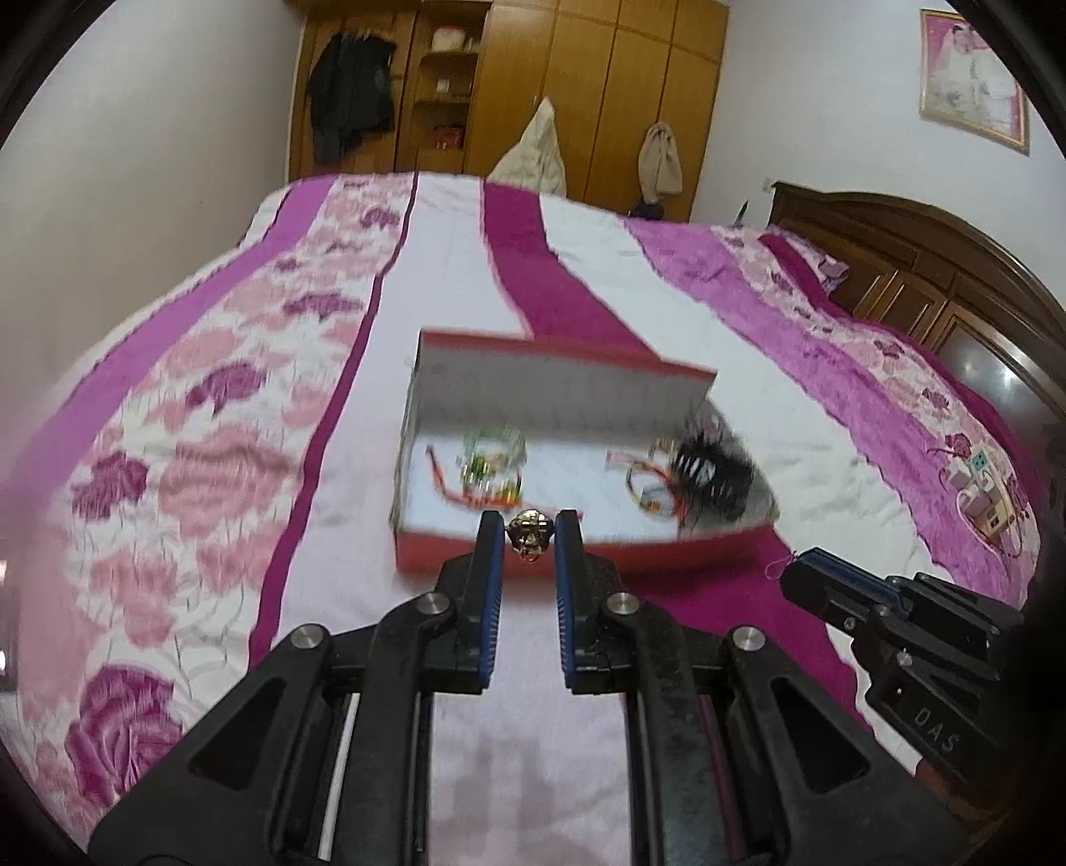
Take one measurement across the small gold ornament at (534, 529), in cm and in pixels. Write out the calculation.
Actual span ≈ 1.5 cm
Opposite edges: (513, 550), (548, 516)
Span in pixels = √((548 - 513)² + (550 - 516)²) = 49 px
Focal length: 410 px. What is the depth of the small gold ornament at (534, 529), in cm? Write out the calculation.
Distance from the camera = focal length · actual span / span in pixels = 410 · 1.5 / 49 = 12.6 cm
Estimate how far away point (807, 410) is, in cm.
49.9
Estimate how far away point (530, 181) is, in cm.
210.3
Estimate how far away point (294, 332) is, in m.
0.42
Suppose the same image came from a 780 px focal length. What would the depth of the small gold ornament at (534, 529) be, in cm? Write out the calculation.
Distance from the camera = focal length · actual span / span in pixels = 780 · 1.5 / 49 = 23.9 cm
